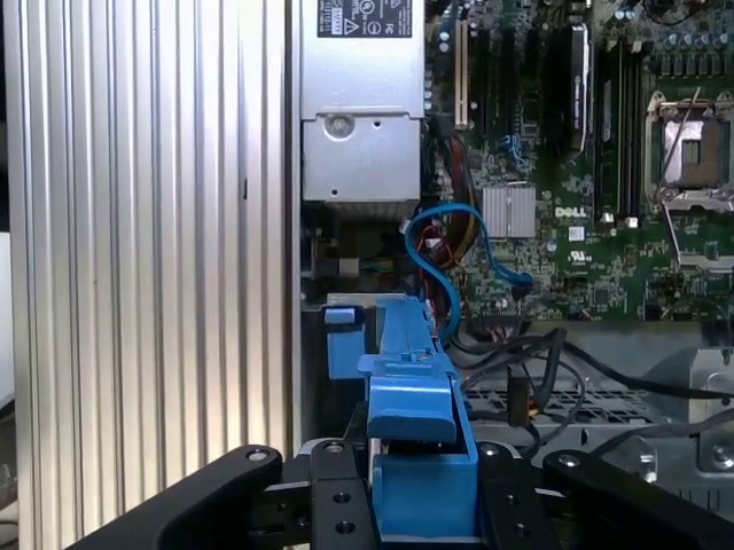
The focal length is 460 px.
Of the surface at column 217, row 45 and the blue carrier at column 419, row 448, the lower depth value goes to the blue carrier at column 419, row 448.
Relative to the camera, the surface at column 240, row 217 sits at a depth of 40.3 cm.
Of the surface at column 312, row 22 and the surface at column 31, row 389, the one sitting further away is the surface at column 31, row 389.
Seen from the camera, the surface at column 188, row 20 lies at a depth of 40.0 cm.
Relative to the camera, the surface at column 70, row 450 sits at a depth of 40.9 cm.
Relative to the camera, the surface at column 78, row 473 sits at a depth of 41.3 cm.
Measured in 3D, the distance from the blue carrier at column 419, row 448 to the surface at column 240, row 217 is 33.1 cm.
